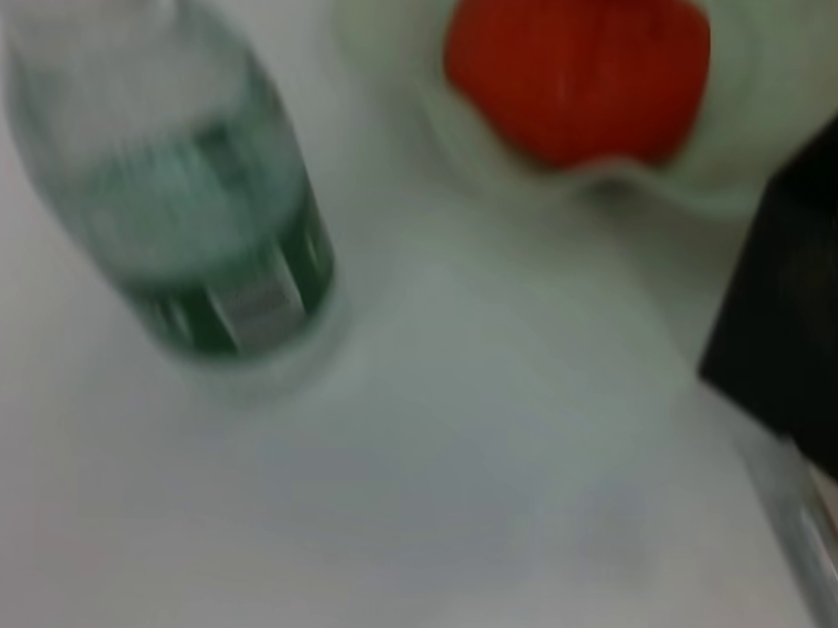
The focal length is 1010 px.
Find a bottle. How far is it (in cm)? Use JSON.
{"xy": [155, 138], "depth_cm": 21.4}
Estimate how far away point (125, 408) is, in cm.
31.1
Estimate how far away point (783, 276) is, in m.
0.244
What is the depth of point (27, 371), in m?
0.317
